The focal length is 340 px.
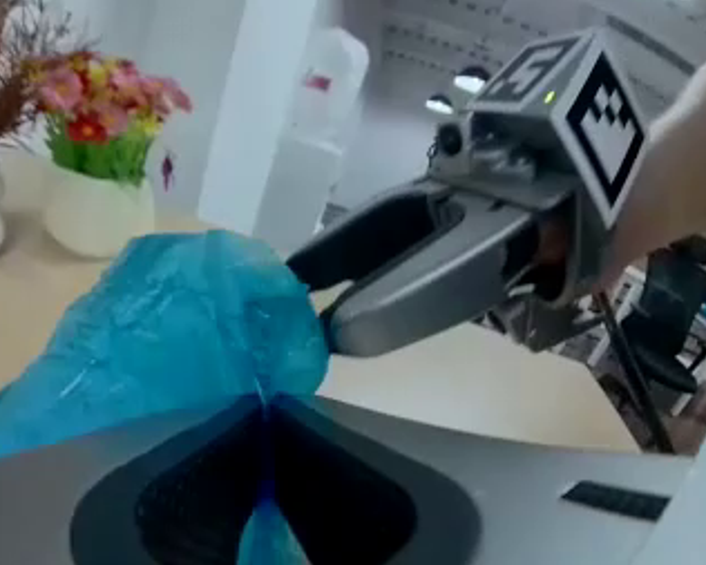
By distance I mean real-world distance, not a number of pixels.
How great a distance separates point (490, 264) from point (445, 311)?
2.5 cm

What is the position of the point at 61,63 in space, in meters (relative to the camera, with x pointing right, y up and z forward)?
(-0.209, 0.160, 0.154)

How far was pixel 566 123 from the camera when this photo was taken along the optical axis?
127mm

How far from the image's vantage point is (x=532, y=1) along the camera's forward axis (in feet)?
8.870

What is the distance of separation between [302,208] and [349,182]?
308.5 cm

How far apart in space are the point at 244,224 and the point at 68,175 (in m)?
1.008

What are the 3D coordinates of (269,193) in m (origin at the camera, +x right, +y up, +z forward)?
(-0.360, 0.392, 1.409)

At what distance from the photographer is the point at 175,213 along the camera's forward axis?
419 mm

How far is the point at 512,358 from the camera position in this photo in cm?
40.3

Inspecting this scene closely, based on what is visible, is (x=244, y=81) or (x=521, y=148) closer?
(x=521, y=148)

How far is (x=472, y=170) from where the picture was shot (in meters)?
0.176

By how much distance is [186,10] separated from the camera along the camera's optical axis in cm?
57.6

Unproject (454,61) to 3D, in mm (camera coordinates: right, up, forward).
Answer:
(1592, 3040, 4235)

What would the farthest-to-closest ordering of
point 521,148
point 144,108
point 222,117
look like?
1. point 222,117
2. point 144,108
3. point 521,148

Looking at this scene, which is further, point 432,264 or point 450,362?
point 450,362

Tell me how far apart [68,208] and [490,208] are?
33.3 cm

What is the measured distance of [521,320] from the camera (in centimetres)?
18.2

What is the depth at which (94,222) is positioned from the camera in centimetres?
24.5

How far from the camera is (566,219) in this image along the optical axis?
0.459 ft

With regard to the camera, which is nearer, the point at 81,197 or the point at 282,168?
the point at 81,197

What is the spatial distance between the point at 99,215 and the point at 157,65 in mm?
665

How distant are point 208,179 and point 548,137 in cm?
81.5

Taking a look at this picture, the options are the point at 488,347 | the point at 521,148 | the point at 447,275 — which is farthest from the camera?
the point at 488,347
